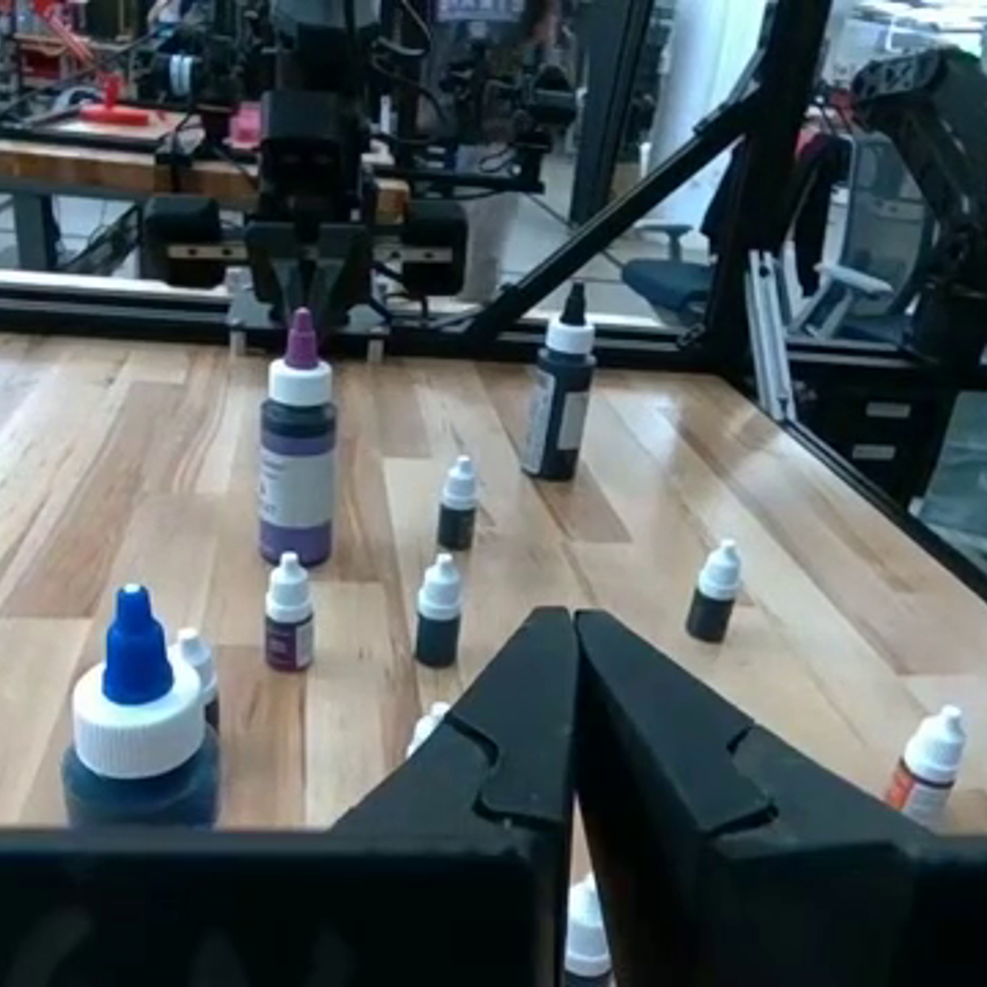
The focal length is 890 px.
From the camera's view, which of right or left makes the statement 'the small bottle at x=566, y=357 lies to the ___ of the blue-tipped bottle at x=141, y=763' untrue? left
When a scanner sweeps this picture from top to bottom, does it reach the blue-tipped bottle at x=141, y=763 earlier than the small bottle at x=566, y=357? no
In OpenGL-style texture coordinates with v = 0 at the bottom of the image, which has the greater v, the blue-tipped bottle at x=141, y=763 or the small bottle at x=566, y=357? the small bottle
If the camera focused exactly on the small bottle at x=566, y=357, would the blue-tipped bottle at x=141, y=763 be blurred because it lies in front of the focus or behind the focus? in front of the focus
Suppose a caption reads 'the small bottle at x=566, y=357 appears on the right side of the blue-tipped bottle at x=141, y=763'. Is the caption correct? yes
